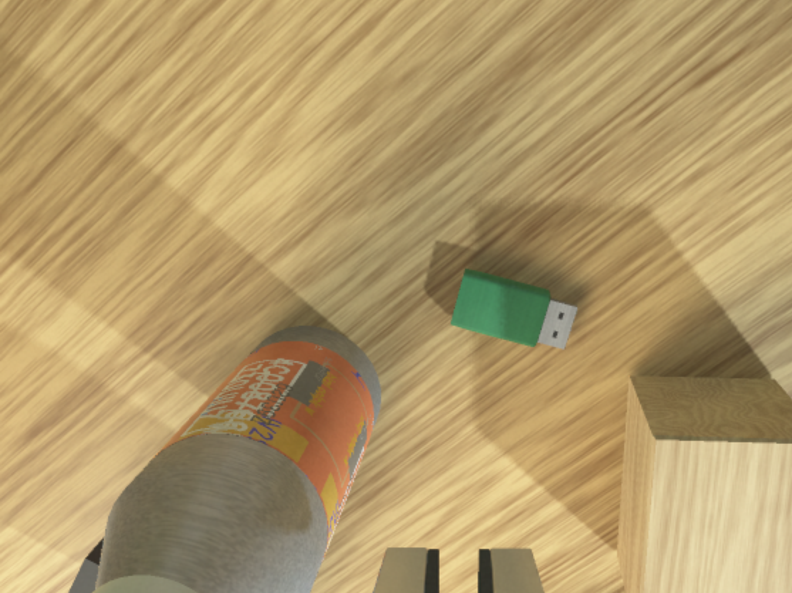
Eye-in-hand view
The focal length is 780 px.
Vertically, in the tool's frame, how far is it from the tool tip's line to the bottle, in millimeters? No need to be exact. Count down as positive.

-18

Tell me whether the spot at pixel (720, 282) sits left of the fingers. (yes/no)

No.

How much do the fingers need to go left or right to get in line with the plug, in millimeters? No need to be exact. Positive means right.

16

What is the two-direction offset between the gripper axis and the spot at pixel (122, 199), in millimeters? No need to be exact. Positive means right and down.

-104, -65

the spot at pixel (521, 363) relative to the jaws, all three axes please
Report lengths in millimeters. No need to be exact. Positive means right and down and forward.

20, -14, 95

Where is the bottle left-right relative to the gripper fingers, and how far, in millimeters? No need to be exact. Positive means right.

-45

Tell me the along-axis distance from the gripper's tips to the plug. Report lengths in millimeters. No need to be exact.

87

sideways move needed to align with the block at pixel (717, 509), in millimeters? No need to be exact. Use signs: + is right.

70

